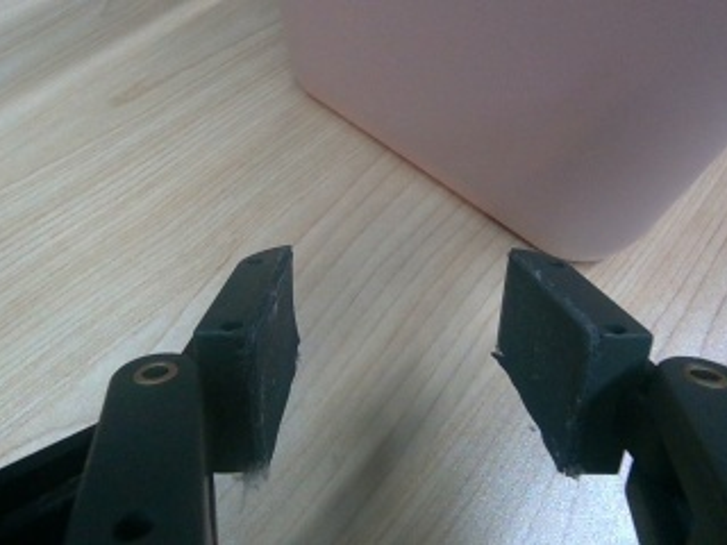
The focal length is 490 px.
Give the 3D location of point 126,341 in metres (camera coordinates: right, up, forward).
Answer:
(-0.072, -0.021, 0.149)

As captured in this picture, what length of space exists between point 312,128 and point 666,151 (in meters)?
0.12

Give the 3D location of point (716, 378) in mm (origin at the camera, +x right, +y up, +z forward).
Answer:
(50, -15, 71)

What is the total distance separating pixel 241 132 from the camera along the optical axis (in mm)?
190

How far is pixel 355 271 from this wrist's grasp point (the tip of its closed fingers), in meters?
0.05

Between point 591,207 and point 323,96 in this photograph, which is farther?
point 323,96

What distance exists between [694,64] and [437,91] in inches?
2.60

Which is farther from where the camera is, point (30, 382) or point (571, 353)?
point (30, 382)

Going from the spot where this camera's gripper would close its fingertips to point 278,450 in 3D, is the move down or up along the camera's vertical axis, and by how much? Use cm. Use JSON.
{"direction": "down", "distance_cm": 4.1}

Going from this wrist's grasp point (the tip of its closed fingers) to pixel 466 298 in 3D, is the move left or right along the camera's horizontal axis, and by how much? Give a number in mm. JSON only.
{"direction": "right", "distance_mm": 25}

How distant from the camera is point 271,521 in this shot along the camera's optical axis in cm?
12.5

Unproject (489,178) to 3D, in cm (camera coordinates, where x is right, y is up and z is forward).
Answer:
(3.9, 2.9, 15.4)

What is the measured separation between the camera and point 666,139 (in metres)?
0.11

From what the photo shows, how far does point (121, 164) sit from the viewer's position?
18.2cm

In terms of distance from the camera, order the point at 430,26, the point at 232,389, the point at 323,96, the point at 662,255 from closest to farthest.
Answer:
the point at 232,389 < the point at 430,26 < the point at 662,255 < the point at 323,96

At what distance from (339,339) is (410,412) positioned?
0.097 ft

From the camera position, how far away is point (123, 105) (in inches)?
7.77

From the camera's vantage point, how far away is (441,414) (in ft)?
0.45

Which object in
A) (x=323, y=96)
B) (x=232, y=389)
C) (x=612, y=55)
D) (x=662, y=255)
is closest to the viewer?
(x=232, y=389)

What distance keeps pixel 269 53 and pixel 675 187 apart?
0.17 metres

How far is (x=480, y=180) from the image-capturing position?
0.517 ft

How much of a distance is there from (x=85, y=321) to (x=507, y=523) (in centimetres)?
13.5

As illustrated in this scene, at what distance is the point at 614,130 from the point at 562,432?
7.0 cm

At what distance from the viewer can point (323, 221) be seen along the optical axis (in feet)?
0.56

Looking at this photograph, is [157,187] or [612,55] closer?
[612,55]

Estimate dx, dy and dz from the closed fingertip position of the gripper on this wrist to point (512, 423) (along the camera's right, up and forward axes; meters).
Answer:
(0.034, -0.034, 0.023)

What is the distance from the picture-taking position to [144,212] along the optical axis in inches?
6.76
